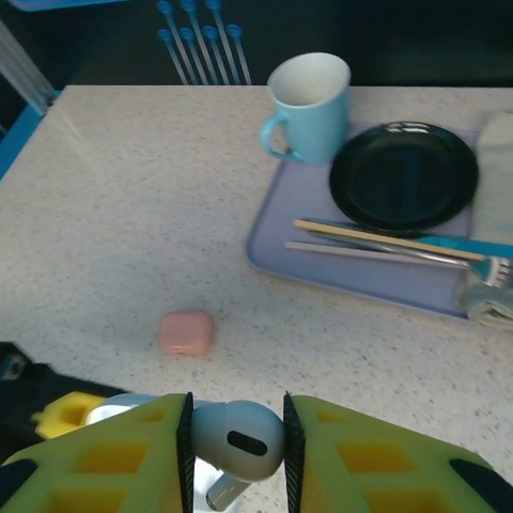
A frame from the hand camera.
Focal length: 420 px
> Could you estimate how far the tray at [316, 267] is from the fingertips of the gripper?
0.359 m
> Could you estimate how far the small pink case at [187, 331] is from the fingertips of the gripper?
0.341 m
